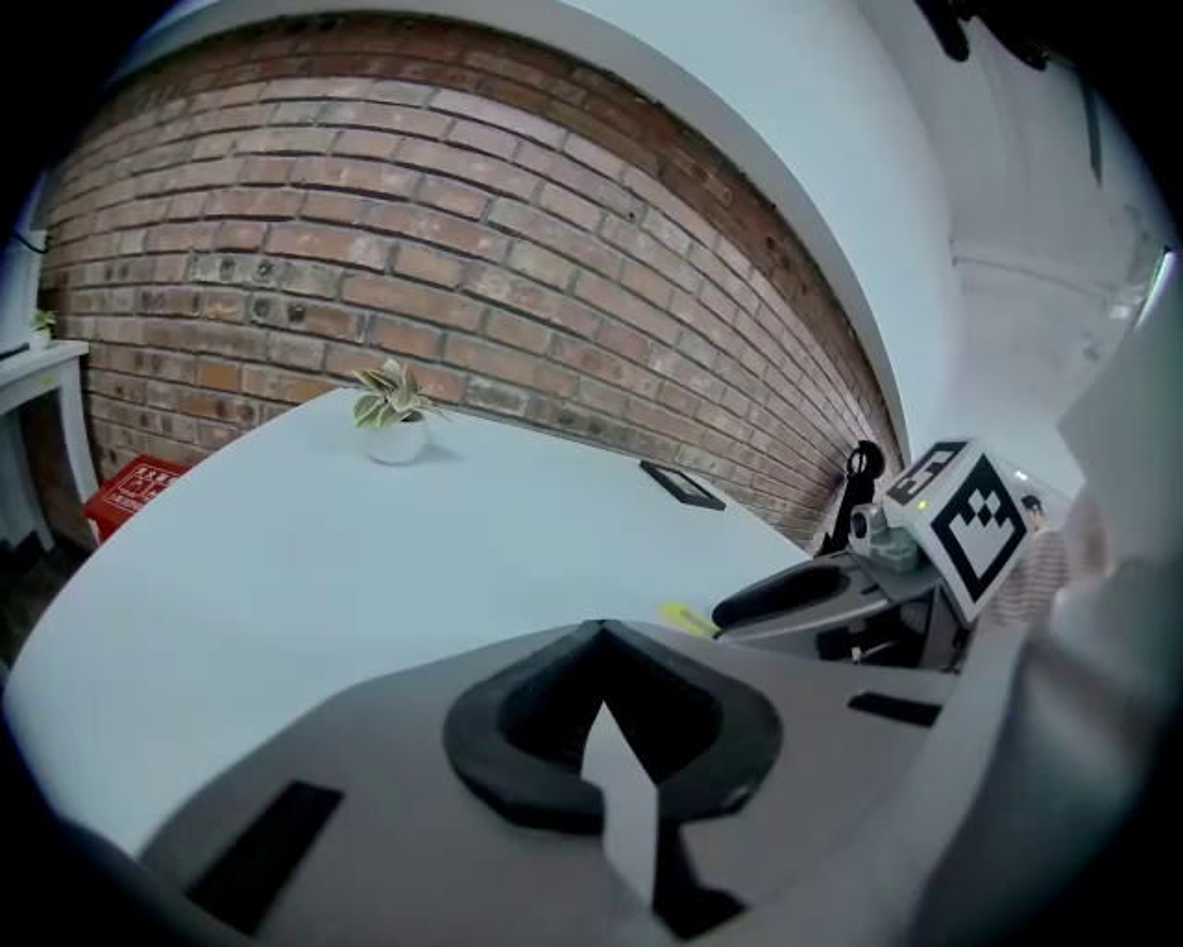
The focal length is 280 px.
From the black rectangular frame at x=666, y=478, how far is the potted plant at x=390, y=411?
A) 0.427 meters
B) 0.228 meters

A)

